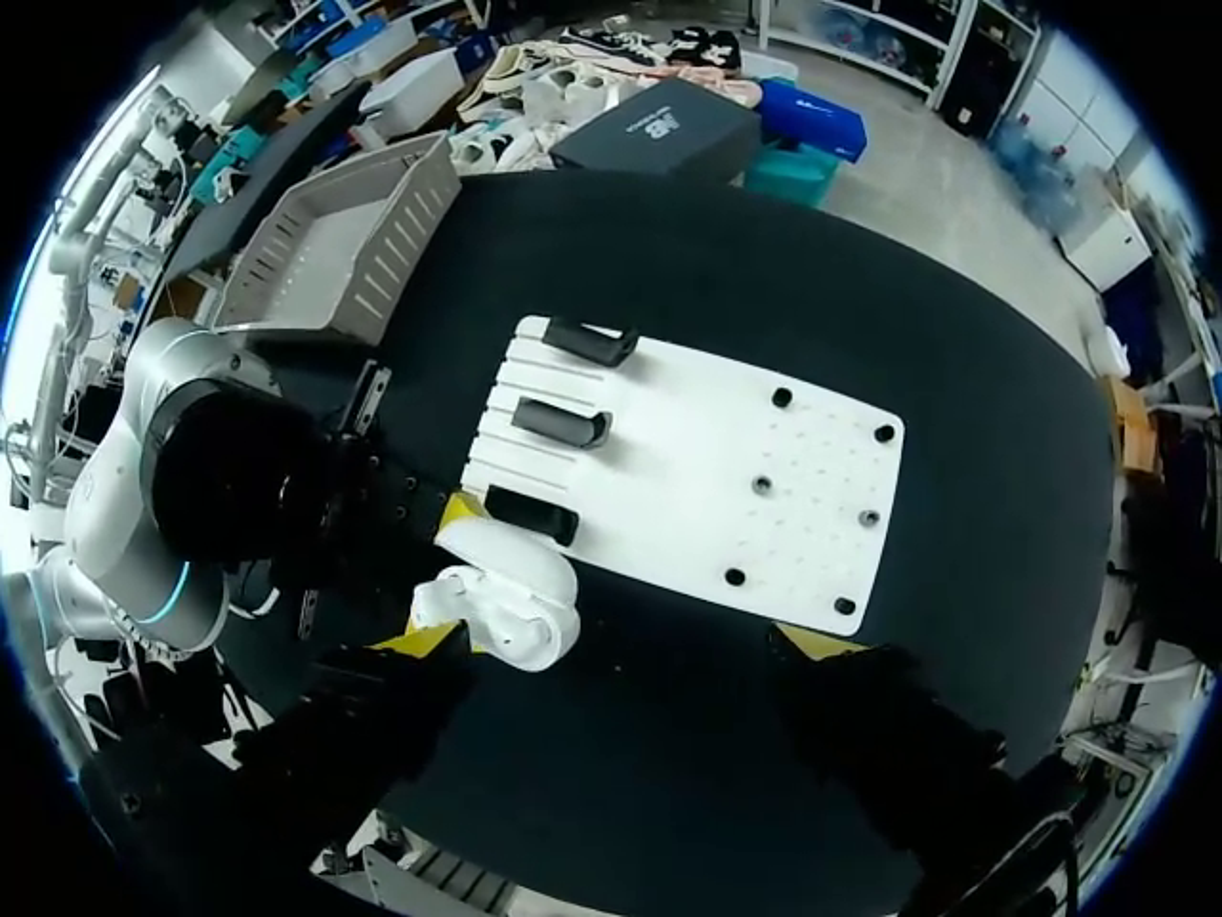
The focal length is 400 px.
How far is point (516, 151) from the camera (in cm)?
57.6
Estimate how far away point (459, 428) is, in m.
0.29
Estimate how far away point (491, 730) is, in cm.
26.1
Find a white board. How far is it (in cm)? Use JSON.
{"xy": [673, 501], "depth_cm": 25.6}
